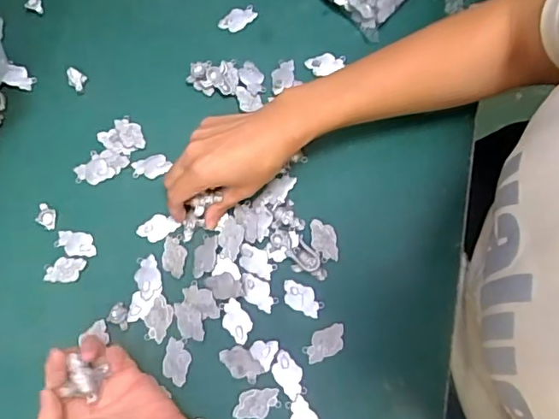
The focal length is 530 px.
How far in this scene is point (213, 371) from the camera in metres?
0.439

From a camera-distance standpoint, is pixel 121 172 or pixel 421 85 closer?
pixel 421 85

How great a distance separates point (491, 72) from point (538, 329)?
233 mm

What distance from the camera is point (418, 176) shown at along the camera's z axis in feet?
1.561

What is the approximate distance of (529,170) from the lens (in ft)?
0.992

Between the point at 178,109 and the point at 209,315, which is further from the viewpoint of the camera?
the point at 178,109

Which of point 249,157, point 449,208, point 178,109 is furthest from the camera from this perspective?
point 178,109

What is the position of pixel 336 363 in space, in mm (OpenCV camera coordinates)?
(46, 126, 433)

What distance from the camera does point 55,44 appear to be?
544 millimetres

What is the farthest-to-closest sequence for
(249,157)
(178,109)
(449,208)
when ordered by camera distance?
1. (178,109)
2. (449,208)
3. (249,157)

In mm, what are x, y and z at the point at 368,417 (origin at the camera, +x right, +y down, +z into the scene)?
(70, 164, 417)

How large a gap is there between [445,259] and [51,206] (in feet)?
1.173

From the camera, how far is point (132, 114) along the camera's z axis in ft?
1.690

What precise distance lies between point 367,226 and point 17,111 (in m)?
0.361

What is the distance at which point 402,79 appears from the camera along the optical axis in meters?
0.427

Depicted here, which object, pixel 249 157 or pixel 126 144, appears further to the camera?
pixel 126 144

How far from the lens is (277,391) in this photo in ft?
1.413

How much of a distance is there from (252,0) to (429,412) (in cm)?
42.0

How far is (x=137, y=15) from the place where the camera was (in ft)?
1.823

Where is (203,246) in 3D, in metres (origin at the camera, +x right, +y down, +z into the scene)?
(-0.068, 0.033, 0.469)

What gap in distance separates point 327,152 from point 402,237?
10.3 centimetres

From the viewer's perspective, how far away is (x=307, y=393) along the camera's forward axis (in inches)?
16.88

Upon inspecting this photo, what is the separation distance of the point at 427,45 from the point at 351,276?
0.199 metres
